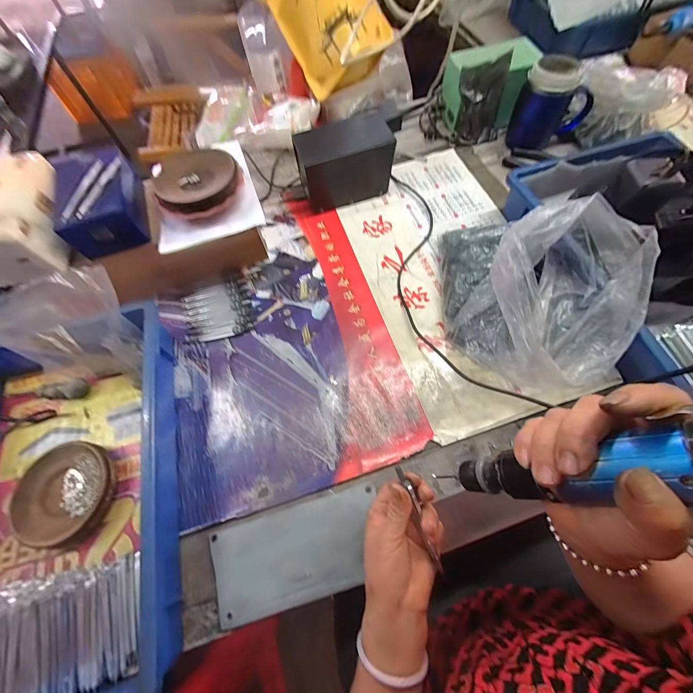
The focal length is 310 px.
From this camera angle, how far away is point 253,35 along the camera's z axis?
651 millimetres

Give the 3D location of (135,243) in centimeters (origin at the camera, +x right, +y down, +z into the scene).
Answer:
(-30.2, -14.8, 44.3)

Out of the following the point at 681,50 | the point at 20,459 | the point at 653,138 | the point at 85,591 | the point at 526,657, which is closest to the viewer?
the point at 526,657

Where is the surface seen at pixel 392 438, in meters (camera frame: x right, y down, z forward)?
(0.060, 0.120, 0.405)

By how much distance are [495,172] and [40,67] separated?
64.19 inches

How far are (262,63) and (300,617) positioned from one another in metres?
1.374

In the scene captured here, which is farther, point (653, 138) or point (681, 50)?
point (681, 50)

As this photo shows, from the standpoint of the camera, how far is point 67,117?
177.3 centimetres

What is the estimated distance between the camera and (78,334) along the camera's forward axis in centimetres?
40.2

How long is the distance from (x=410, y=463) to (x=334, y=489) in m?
0.100

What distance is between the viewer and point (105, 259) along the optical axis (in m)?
0.451

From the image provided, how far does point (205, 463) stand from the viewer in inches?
16.13

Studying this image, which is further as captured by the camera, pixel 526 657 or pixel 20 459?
pixel 20 459

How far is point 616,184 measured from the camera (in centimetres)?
42.5

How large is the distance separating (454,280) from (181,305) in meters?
0.438

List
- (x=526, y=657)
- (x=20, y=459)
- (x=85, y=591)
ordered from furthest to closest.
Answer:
(x=20, y=459)
(x=85, y=591)
(x=526, y=657)

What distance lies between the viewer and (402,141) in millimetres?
644

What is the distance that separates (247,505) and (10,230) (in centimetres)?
43.4

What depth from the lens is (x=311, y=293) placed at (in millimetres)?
515

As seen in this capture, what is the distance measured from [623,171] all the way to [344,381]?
0.467 meters

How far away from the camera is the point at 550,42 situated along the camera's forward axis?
0.682 meters

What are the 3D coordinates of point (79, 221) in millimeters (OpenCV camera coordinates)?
(-340, -159, 394)
